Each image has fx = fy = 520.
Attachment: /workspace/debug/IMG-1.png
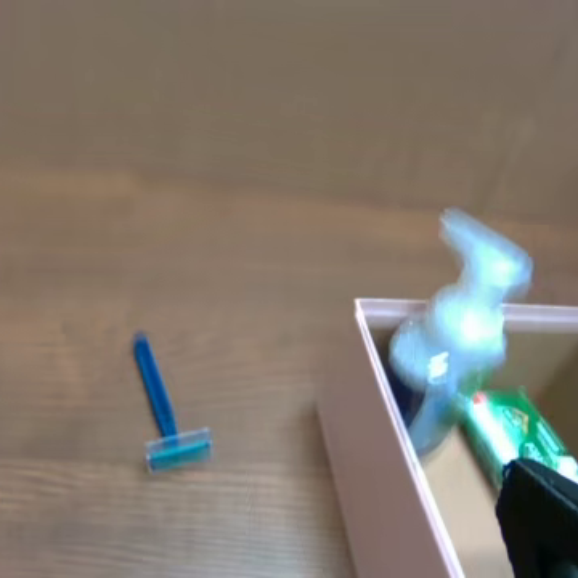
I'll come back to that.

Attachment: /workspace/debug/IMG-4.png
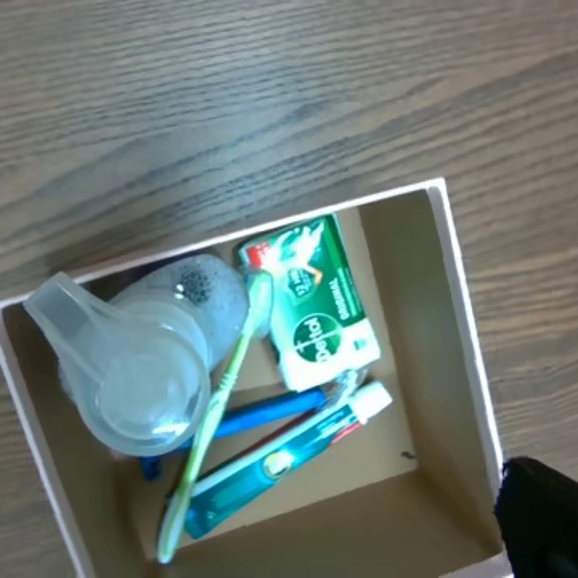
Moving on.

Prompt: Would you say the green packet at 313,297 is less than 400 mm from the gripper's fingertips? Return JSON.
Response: {"estimate": true}

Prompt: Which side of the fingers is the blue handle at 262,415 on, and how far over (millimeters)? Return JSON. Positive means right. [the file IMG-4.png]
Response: {"right_mm": 9}

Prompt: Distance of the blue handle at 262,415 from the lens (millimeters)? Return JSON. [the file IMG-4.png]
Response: {"estimate_mm": 305}

